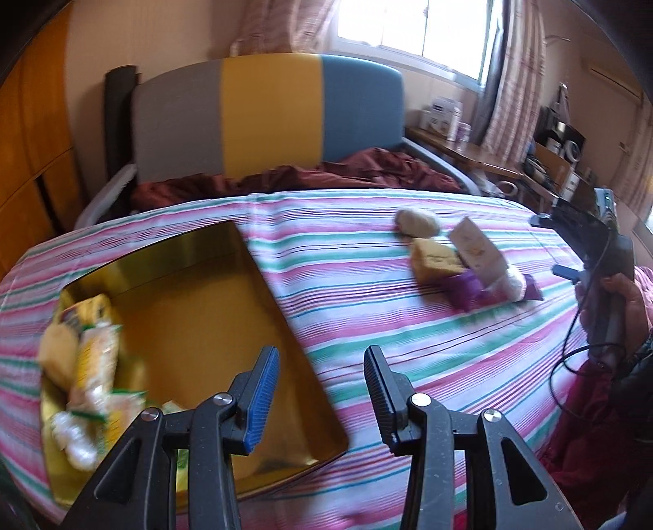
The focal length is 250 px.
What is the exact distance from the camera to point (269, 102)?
0.72 meters

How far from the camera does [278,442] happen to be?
0.17 m

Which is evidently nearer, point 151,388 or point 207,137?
point 151,388

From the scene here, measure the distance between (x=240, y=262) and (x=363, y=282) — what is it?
155 millimetres

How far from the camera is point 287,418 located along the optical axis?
18.6 cm

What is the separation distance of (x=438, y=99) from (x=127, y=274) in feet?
4.96

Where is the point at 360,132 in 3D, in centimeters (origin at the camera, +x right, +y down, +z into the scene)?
(16.1, -61.2, 87.4)

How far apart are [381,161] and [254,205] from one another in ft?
1.38

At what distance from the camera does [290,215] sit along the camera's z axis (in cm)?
39.5

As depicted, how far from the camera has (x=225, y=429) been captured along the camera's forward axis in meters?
0.06

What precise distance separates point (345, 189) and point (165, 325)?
16.87 inches

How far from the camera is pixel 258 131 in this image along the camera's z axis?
2.552 ft

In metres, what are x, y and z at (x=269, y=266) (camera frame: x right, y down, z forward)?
(-0.066, -0.023, 0.318)

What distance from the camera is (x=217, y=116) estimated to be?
704mm

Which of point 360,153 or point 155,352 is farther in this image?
point 360,153

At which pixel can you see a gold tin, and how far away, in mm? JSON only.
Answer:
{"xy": [204, 326], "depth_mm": 241}

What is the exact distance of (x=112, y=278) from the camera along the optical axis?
241 millimetres

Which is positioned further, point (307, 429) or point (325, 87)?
point (325, 87)
